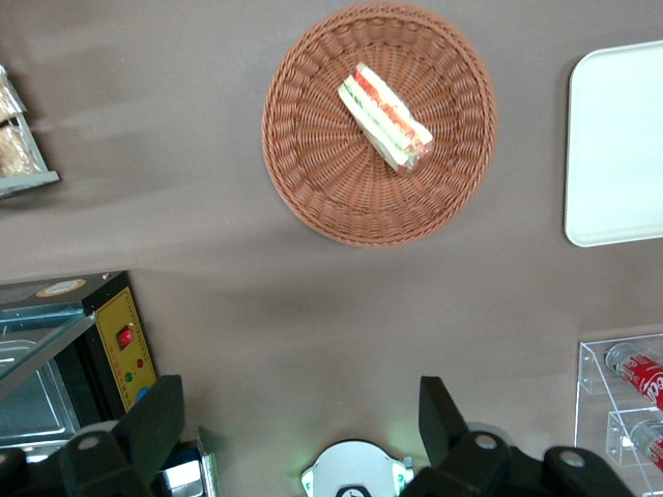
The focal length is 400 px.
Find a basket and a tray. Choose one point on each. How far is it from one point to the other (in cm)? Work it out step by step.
Basket: pixel (312, 176), depth ≈ 56.2 cm
Tray: pixel (621, 145), depth ≈ 55.5 cm
Difference across the image ≈ 43.2 cm
Depth difference = 56.2 − 55.5 = 0.7 cm
Straight-line distance = √(difference across the image² + depth difference²) = √(43.2² + 0.7²) = 43.2 cm
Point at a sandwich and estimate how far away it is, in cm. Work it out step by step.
Location: (383, 116)
Edges: (364, 134), (402, 101)
Apparent span = √((402 − 364)² + (134 − 101)²) = 50 px
Physical span ≈ 5.5 cm
Distance from the camera = focal length × physical span / apparent span = 400 × 5.5 / 50 = 44.0 cm
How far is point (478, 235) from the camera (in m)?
0.597
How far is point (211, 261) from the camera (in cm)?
61.2
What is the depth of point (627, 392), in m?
0.675
